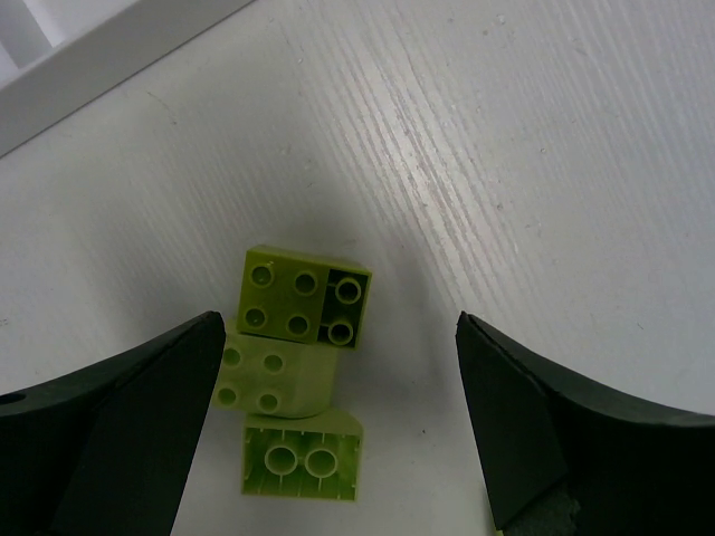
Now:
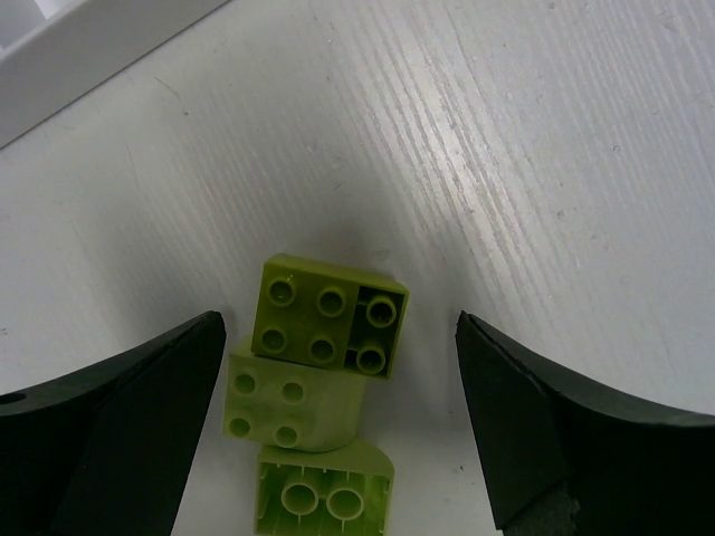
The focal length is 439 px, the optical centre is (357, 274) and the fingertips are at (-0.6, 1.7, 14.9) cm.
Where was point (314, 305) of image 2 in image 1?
[290, 286]
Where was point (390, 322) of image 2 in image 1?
[356, 299]
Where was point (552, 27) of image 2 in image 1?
[486, 50]
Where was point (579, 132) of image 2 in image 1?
[512, 137]
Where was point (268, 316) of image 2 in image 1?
[250, 297]
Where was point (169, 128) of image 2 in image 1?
[159, 136]
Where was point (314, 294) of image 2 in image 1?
[290, 276]
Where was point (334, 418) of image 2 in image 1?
[310, 386]
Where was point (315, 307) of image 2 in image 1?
[291, 288]
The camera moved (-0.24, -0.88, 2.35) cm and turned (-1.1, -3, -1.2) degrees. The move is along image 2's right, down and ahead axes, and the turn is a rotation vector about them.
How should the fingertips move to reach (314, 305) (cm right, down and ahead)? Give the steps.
In image 1: (290, 286)
Lens distortion: small
With the camera's turn undone = (290, 286) rotated by (1.1, 3, 1.2) degrees = (313, 276)
Disparity in y = 276 - 305 = -29 px
Pixels from centre = 276 - 274 = 2 px
Depth = (focal length * move down - pixels from centre * move ahead) / disparity = (439 * (-0.88) - 2 * 2.35) / (-29) = (-386.32 - 4.7) / (-29) = -391.02 / (-29) = 13.5 cm
Right of the camera = (x - centre x) * depth / focal length = (314 - 357) * 13.5 / 439 = -1.3 cm
Down from the camera = (y - centre y) * depth / focal length = (305 - 274) * 13.5 / 439 = 1.0 cm
Offset = (right, down, depth) - fingertips = (-1.3, 1.0, 13.5) - (-0.6, 1.7, 14.9) = (-0.7, -0.7, -1.4) cm
Is that point where the fingertips would close? maybe
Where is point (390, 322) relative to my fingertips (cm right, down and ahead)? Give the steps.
In image 1: (356, 299)
Lens distortion: small
With the camera's turn undone = (356, 299) rotated by (1.1, 3, 1.2) degrees = (379, 291)
Disparity in y = 291 - 322 = -31 px
Pixels from centre = 291 - 274 = 17 px
Depth = (focal length * move down - pixels from centre * move ahead) / disparity = (439 * (-0.88) - 17 * 2.35) / (-31) = (-386.32 - 39.95) / (-31) = -426.27 / (-31) = 13.8 cm
Right of the camera = (x - centre x) * depth / focal length = (390 - 357) * 13.8 / 439 = 1.0 cm
Down from the camera = (y - centre y) * depth / focal length = (322 - 274) * 13.8 / 439 = 1.5 cm
Offset = (right, down, depth) - fingertips = (1.0, 1.5, 13.8) - (-0.6, 1.7, 14.9) = (1.6, -0.2, -1.1) cm
Is that point where the fingertips would close? maybe
